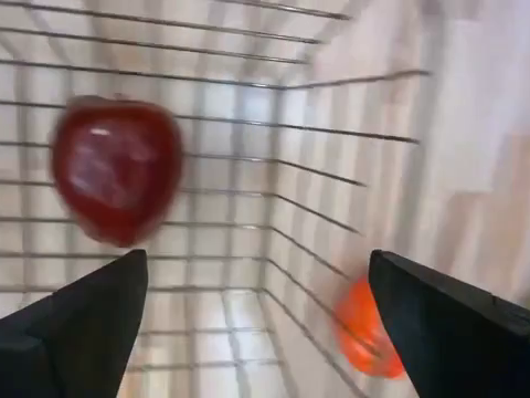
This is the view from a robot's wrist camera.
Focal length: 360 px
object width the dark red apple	7 centimetres.
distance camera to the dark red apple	18 centimetres.
